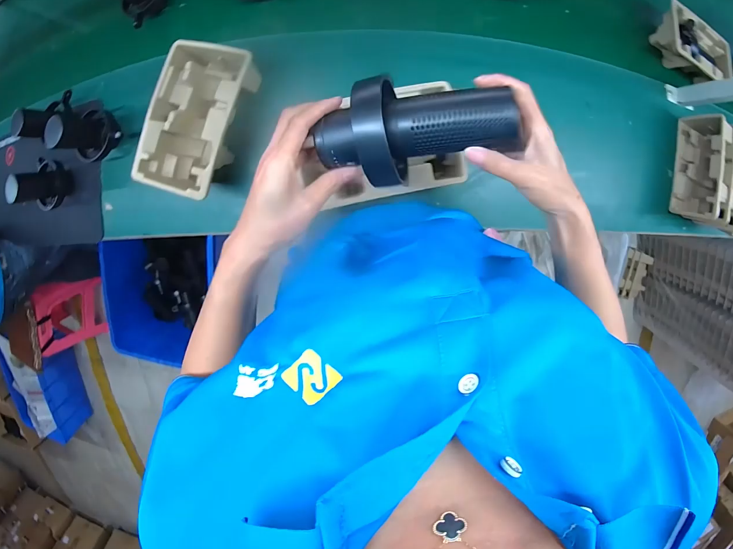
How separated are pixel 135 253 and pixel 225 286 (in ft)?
3.830

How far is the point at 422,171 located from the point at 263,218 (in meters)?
0.255

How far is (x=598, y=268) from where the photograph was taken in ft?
0.992

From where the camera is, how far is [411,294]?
20.2cm

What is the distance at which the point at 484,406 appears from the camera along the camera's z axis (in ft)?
0.508

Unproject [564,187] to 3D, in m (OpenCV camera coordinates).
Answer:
(0.176, -0.077, 0.277)

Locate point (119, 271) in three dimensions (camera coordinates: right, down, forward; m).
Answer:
(-0.929, -0.002, 1.103)

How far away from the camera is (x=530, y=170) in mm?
268

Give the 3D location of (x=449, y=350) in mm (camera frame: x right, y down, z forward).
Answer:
(42, 39, 173)

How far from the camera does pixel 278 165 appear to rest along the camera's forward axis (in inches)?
10.76

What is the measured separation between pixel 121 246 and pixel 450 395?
1.339 meters

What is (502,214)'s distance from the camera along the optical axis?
22.72 inches

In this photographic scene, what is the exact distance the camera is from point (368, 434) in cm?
15.2

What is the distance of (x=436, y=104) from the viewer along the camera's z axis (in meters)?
0.265

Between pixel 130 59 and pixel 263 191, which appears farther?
pixel 130 59

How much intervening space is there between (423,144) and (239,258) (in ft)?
0.593

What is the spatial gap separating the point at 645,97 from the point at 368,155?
0.691m

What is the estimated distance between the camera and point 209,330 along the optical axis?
1.029 ft

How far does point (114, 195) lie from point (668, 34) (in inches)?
47.30
